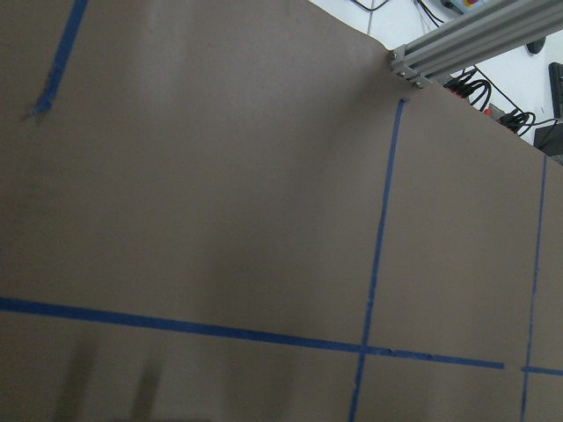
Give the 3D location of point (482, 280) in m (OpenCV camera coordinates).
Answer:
(0.316, 0.106, 0.644)

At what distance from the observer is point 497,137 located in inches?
27.43

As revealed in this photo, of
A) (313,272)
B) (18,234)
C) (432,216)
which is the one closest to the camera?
(18,234)

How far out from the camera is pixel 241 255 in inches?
16.56

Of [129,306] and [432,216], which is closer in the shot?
[129,306]

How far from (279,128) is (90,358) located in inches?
11.45

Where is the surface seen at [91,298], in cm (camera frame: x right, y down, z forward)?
(-15.9, 7.1, 34.3)

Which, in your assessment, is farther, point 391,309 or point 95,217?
point 391,309

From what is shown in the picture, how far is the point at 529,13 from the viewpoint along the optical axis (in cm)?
42.3

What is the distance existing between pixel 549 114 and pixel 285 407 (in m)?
0.995

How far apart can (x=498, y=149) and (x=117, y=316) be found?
646 mm

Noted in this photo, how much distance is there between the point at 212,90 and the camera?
417mm

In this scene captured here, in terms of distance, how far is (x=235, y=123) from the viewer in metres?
0.427

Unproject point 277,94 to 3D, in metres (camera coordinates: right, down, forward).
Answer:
(-0.005, -0.133, 0.459)

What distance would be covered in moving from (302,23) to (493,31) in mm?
215

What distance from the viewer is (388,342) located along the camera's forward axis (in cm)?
52.5

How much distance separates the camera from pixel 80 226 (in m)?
0.342

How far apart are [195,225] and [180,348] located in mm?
116

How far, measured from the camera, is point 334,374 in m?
0.475

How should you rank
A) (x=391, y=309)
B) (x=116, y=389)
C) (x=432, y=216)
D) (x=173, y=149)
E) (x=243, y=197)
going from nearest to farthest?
(x=116, y=389) < (x=173, y=149) < (x=243, y=197) < (x=391, y=309) < (x=432, y=216)

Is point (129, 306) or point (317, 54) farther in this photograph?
point (317, 54)

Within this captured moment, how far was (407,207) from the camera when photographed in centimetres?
56.2

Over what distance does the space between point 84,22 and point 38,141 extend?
11.5 cm
